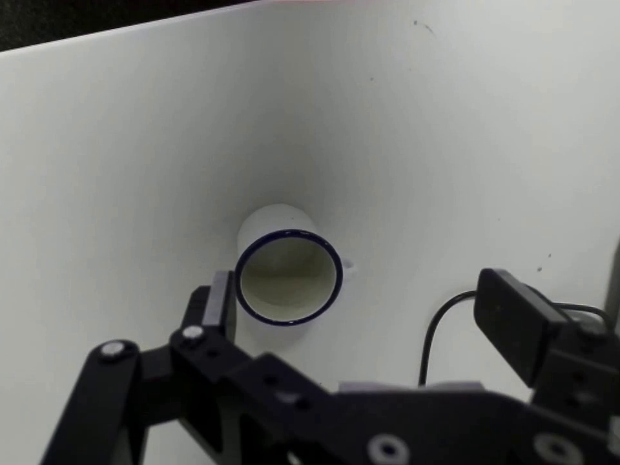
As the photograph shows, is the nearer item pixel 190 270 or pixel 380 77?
pixel 380 77

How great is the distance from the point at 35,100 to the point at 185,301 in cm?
23.2

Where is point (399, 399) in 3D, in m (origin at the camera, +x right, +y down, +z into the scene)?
(0.017, 0.032, 0.086)

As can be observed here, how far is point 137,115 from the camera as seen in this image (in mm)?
368

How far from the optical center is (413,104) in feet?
1.353

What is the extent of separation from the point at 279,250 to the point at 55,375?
28.2 cm

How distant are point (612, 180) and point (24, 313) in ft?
2.015

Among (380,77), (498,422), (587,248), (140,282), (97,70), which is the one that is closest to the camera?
(498,422)

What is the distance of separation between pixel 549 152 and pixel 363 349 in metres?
0.281

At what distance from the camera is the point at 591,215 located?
0.499 m

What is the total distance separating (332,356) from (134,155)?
1.018ft

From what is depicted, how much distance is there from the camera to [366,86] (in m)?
0.397

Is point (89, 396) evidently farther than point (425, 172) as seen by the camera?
No

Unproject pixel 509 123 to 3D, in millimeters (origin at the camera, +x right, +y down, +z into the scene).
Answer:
(187, -103, 438)

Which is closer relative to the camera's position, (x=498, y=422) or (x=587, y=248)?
(x=498, y=422)

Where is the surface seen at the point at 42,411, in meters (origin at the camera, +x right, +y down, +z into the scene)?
(-0.304, 0.204, 0.475)

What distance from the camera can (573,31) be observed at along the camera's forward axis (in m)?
0.413

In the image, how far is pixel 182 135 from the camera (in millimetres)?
382

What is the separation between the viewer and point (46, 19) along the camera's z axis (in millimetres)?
1061

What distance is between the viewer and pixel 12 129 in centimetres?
35.2

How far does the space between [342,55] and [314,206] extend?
139mm

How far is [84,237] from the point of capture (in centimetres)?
40.2

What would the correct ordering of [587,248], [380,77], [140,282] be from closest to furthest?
1. [380,77]
2. [140,282]
3. [587,248]
